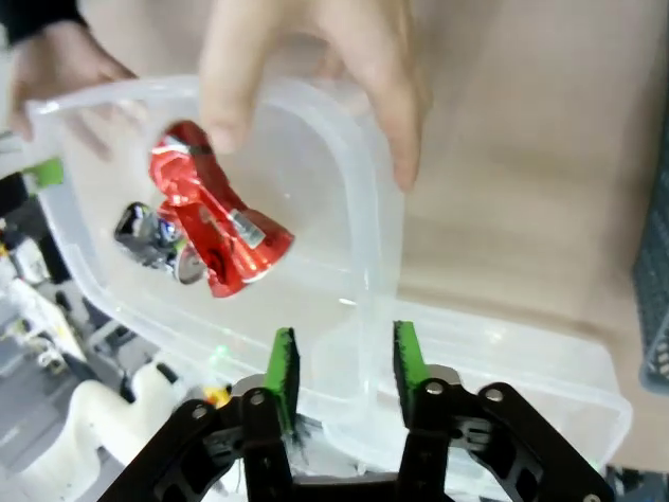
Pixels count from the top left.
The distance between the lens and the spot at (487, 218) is 33.1 cm.
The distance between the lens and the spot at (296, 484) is 7.6 cm.
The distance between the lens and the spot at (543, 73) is 24.9 cm.
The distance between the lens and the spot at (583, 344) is 32.9 cm.
